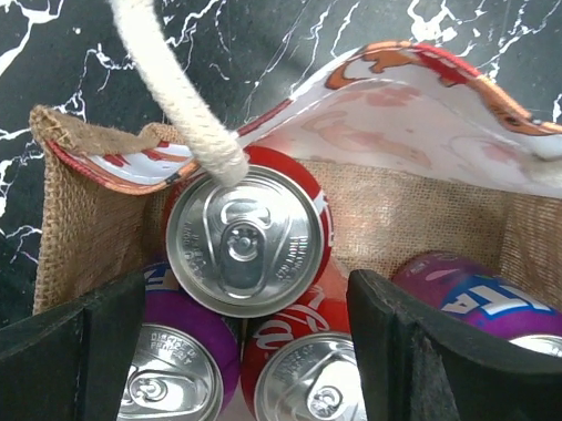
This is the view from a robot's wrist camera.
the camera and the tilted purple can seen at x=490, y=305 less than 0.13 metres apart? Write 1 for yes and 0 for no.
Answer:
0
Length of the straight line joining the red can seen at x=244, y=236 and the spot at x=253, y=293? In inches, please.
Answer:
0.8 inches
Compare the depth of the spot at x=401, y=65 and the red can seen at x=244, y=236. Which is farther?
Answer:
the red can seen at x=244, y=236
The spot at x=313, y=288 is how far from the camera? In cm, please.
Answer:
17.3 centimetres
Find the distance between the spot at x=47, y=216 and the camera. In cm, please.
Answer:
11.0 centimetres
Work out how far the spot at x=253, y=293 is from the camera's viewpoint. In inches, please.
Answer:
5.9 inches
